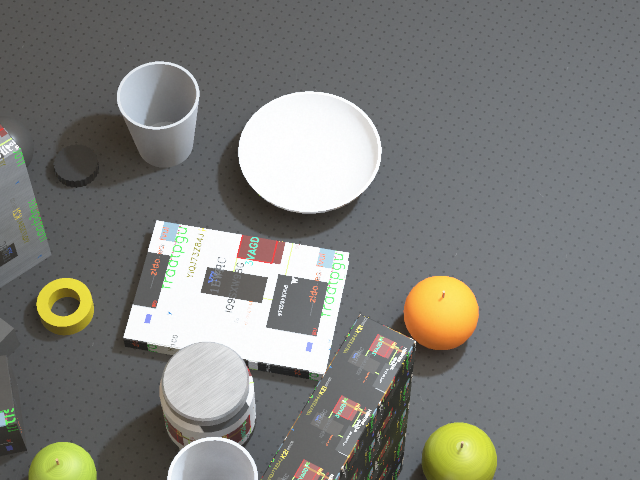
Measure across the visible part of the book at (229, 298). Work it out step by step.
Actual size ≈ 20.2 cm
Edge pixels: (139, 282), (336, 317)
Size in the image = √((336 − 139)² + (317 − 282)²) = 200 px
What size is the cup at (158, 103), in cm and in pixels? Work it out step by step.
Actual size ≈ 11.1 cm
Edge pixels: (158, 62), (158, 166)
Size in the image = 166 − 62 = 104 px
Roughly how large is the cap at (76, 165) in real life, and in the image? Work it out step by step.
Actual size ≈ 4.5 cm
Edge pixels: (55, 171), (97, 160)
Size in the image = √((97 − 55)² + (171 − 160)²) = 43 px
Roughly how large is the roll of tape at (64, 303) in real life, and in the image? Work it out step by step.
Actual size ≈ 5.8 cm
Edge pixels: (57, 280), (74, 333)
Size in the image = √((74 − 57)² + (333 − 280)²) = 56 px
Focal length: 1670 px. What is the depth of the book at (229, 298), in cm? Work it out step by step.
Depth = focal length × actual size ÷ size in the image = 1670 × 20.2 ÷ 200 = 168.7 cm
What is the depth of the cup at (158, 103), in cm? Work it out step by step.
Depth = focal length × actual size ÷ size in the image = 1670 × 11.1 ÷ 104 = 178.2 cm
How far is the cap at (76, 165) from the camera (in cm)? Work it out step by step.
Depth = focal length × actual size ÷ size in the image = 1670 × 4.5 ÷ 43 = 174.8 cm
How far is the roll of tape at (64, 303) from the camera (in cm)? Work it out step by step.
Depth = focal length × actual size ÷ size in the image = 1670 × 5.8 ÷ 56 = 173.0 cm
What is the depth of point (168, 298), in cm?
166.6
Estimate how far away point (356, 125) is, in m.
1.761
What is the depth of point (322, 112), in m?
1.774
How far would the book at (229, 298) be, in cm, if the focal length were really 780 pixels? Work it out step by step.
Depth = focal length × actual size ÷ size in the image = 780 × 20.2 ÷ 200 = 78.8 cm
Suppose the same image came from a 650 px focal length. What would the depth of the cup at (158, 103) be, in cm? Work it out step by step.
Depth = focal length × actual size ÷ size in the image = 650 × 11.1 ÷ 104 = 69.4 cm
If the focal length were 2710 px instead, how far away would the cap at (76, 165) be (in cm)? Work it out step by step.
Depth = focal length × actual size ÷ size in the image = 2710 × 4.5 ÷ 43 = 283.6 cm
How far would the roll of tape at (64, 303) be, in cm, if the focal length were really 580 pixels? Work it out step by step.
Depth = focal length × actual size ÷ size in the image = 580 × 5.8 ÷ 56 = 60.1 cm
